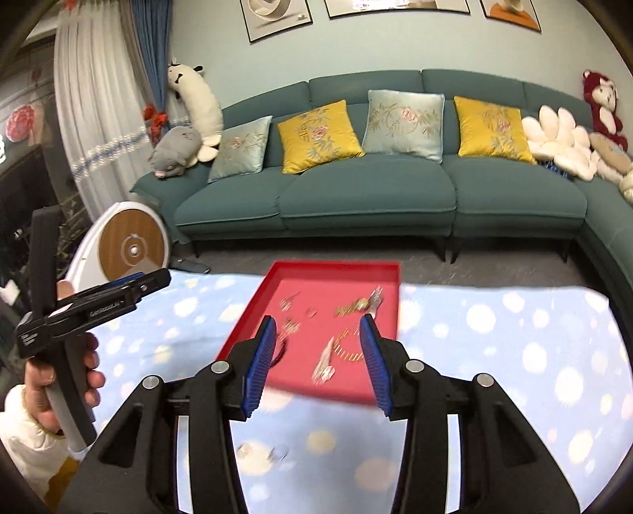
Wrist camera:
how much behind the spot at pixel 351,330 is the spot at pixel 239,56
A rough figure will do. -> approximately 92 centimeters
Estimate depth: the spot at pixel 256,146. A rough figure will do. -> approximately 129 centimeters
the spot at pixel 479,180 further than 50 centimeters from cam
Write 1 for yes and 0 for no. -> 1
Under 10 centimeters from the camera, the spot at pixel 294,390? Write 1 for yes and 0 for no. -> 0
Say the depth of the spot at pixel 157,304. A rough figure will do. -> approximately 51 centimeters
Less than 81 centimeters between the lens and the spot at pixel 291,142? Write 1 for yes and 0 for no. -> 0
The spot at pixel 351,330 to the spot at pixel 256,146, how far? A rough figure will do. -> approximately 126 centimeters
